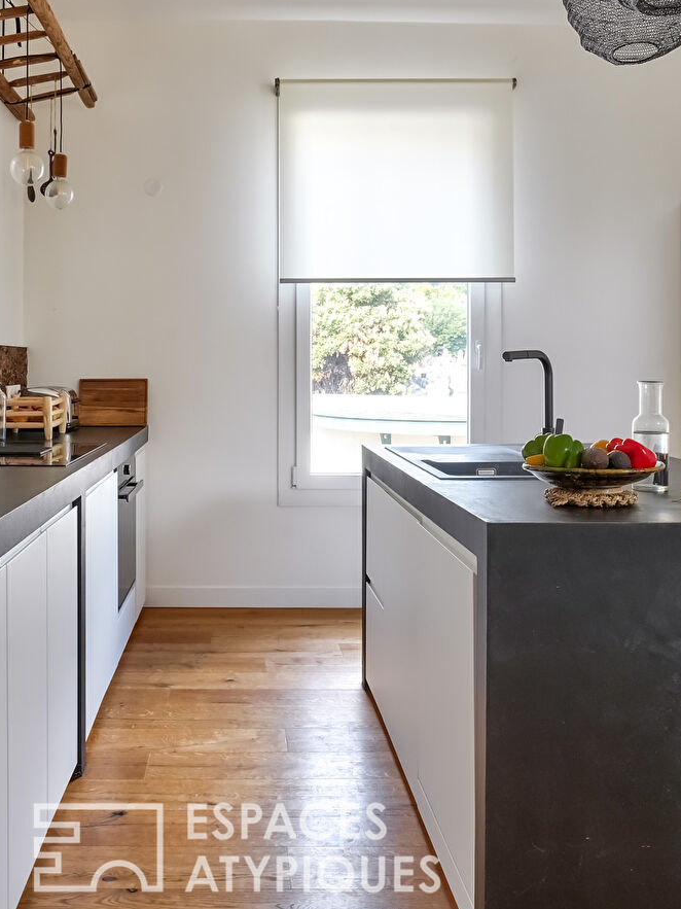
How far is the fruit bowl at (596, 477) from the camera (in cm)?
171.4
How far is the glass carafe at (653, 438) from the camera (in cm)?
204.7
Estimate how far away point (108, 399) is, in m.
4.164
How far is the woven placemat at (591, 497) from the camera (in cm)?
172.5
